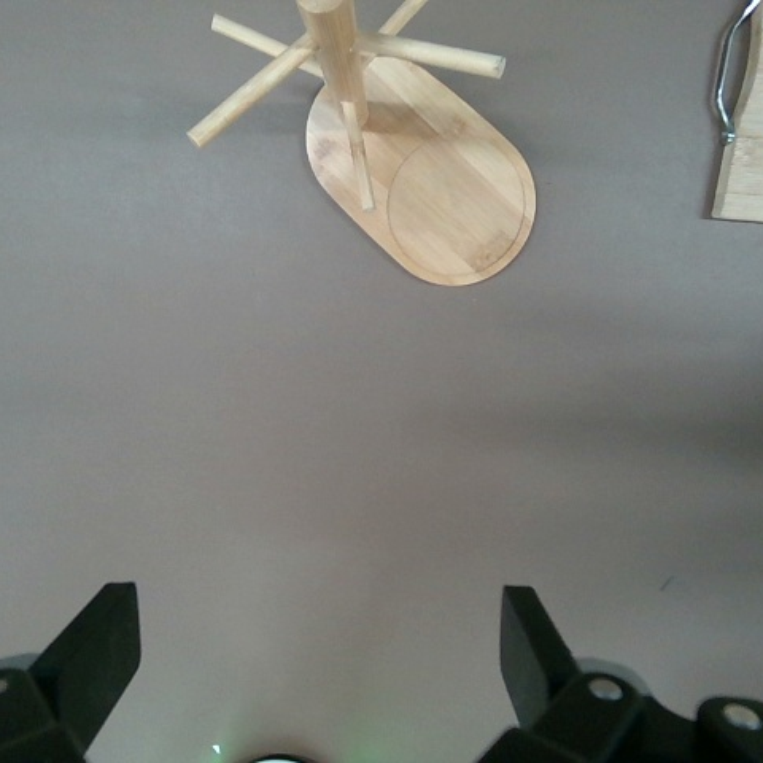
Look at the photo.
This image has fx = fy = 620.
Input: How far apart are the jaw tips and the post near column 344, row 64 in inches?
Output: approximately 11.3 in
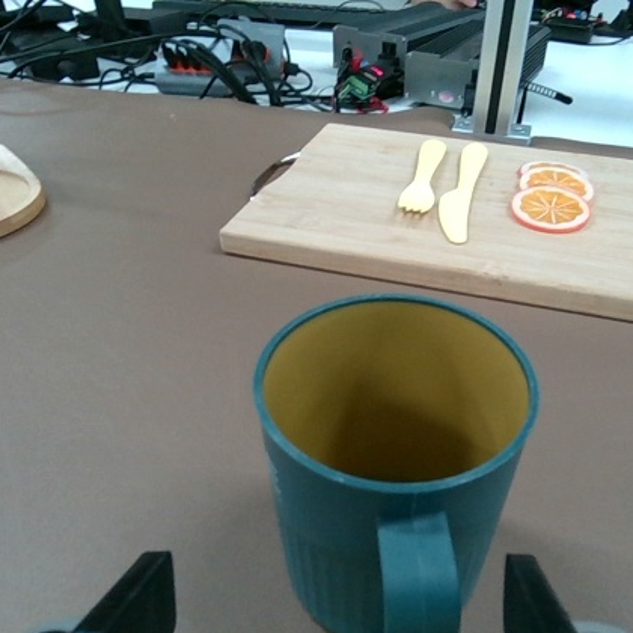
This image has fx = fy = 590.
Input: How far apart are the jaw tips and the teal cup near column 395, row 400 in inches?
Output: approximately 3.3 in
